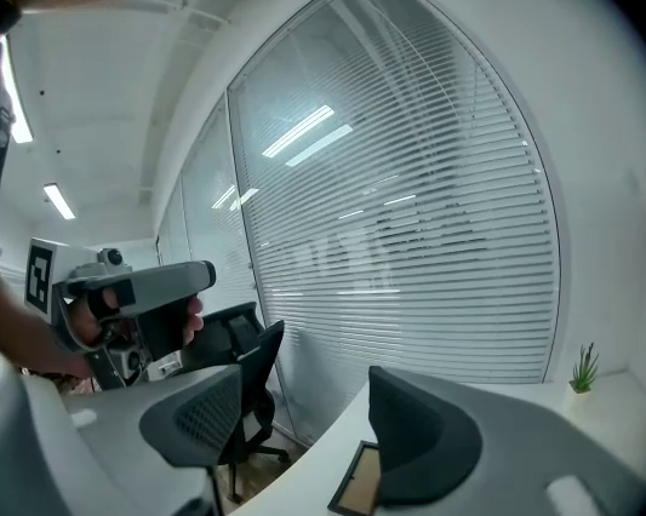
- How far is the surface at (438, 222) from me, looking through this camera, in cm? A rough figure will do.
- 47 cm, roughly.
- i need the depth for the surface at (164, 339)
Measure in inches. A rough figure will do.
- Roughly 5 in from the viewpoint.
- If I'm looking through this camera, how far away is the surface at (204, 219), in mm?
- It's 1263 mm away.
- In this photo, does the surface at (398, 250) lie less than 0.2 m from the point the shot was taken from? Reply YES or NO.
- NO
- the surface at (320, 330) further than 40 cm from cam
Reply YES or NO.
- YES
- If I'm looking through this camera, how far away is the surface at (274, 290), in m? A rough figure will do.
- Maybe 0.85 m.
